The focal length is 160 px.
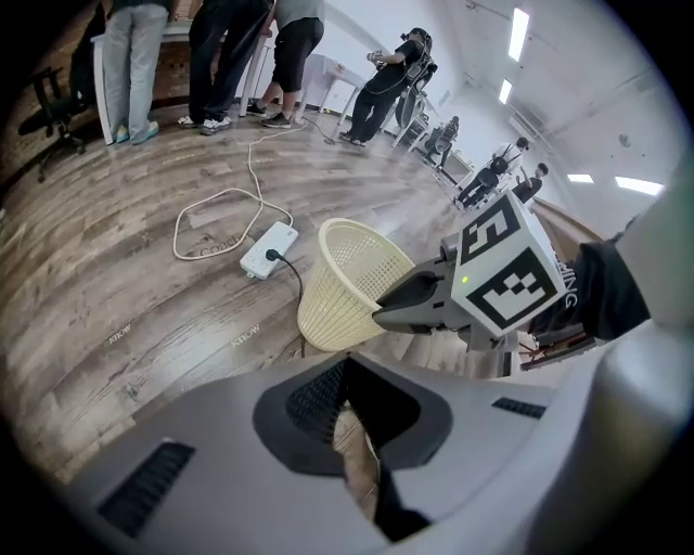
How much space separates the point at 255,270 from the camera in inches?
17.19

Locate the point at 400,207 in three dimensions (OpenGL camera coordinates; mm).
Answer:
(422, 500, -1158)

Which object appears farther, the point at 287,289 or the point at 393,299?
the point at 287,289

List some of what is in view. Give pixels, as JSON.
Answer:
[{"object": "wooden floor", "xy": [131, 313]}]

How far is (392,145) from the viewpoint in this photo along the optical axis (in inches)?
106.14

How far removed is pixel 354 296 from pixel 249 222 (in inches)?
20.71

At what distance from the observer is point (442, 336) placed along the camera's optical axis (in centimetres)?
67.3

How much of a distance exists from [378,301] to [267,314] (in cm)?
33.8

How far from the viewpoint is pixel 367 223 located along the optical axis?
0.840 m

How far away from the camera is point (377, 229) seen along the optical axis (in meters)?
0.860

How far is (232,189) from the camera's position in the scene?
0.564 m

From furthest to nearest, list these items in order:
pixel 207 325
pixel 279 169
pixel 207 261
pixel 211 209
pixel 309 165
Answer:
pixel 309 165
pixel 279 169
pixel 211 209
pixel 207 261
pixel 207 325

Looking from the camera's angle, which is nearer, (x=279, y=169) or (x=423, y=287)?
(x=423, y=287)

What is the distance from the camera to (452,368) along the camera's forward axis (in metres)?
0.609

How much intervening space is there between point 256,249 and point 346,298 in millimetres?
381

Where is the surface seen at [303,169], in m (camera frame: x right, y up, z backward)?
(-0.248, 0.611, -0.853)

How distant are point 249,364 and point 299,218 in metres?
0.553

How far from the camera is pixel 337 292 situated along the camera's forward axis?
23.0 cm
